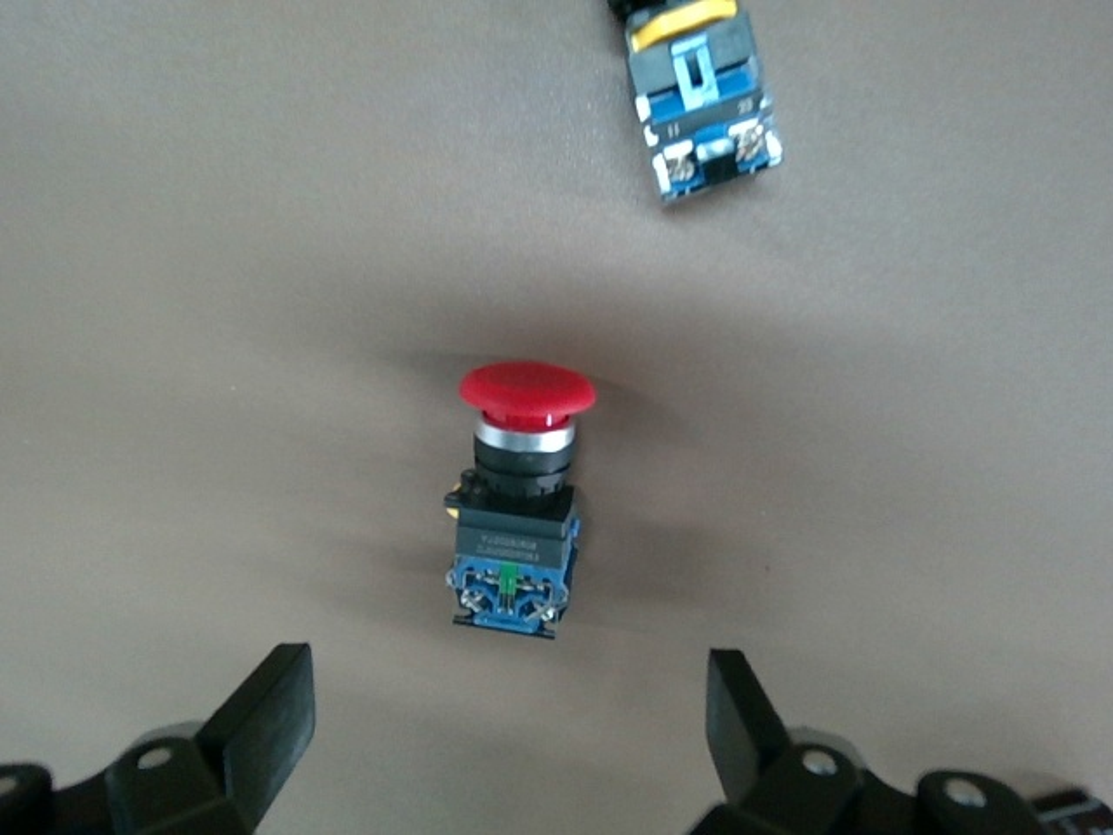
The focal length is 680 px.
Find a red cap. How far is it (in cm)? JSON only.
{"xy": [519, 395], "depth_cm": 18.4}
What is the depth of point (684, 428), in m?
0.21
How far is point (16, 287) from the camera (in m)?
0.22
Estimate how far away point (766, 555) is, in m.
0.22
